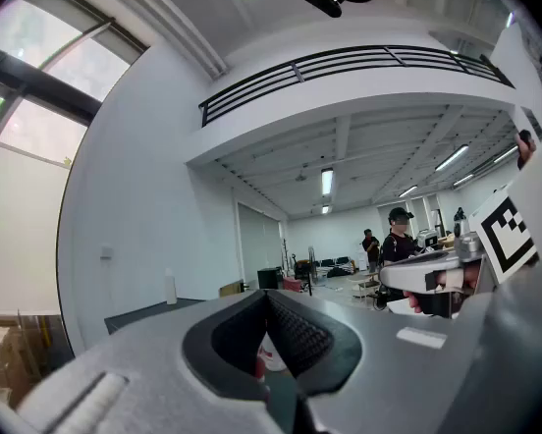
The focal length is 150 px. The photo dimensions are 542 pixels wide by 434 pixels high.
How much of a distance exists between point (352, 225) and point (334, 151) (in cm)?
339.7

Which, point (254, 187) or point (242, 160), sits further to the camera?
point (254, 187)

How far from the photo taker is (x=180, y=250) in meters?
1.421

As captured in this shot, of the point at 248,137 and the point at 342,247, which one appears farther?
the point at 342,247

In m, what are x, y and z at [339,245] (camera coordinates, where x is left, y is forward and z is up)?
(-2.418, 4.939, -1.015)

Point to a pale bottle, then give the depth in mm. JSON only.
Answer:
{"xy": [169, 287], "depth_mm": 843}

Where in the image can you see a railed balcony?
(344, 63)

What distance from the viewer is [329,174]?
2.418 meters

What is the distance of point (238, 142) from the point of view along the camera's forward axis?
1.565 m

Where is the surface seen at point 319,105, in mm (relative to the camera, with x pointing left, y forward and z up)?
(-469, 1194, 1062)

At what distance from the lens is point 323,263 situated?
508.6cm

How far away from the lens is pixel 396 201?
448.6 centimetres

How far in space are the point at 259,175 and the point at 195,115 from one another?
158.8cm

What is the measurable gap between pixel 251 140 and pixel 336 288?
4280mm

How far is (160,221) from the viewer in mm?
1258

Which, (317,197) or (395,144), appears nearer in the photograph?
(395,144)

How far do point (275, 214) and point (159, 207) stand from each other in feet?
12.719

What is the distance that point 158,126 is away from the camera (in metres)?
1.319

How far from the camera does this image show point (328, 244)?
5036 mm
